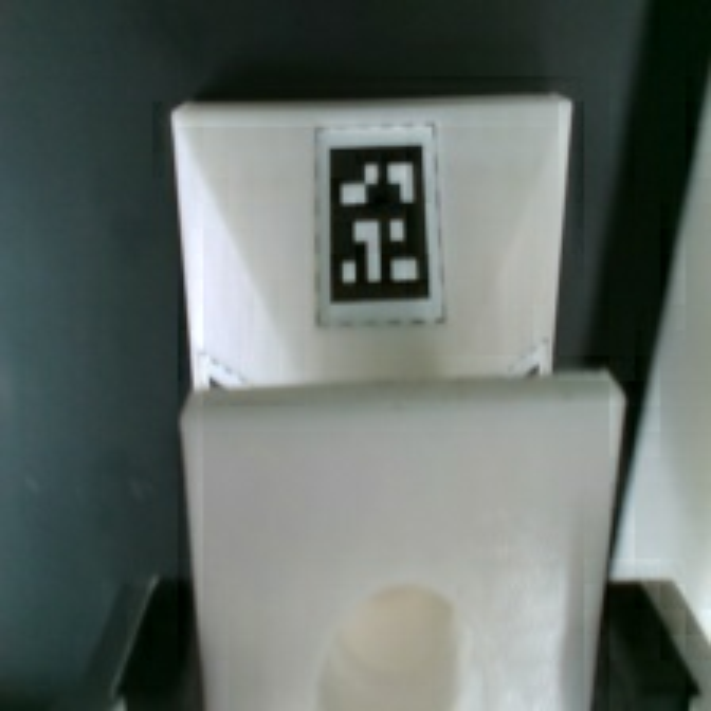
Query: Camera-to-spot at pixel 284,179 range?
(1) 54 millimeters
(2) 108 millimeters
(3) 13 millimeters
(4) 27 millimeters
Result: 2
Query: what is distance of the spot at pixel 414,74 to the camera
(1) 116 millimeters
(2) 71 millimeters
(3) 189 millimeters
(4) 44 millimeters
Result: 1
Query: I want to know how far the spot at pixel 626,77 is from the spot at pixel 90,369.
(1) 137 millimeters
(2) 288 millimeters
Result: 1
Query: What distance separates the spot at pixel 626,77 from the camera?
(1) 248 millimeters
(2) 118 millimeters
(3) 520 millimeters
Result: 2
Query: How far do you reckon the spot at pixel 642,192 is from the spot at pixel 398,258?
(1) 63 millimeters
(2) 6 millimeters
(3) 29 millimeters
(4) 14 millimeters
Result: 1
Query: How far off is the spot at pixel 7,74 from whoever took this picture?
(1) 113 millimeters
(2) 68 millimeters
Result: 1
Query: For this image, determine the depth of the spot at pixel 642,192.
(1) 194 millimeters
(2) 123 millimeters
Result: 2
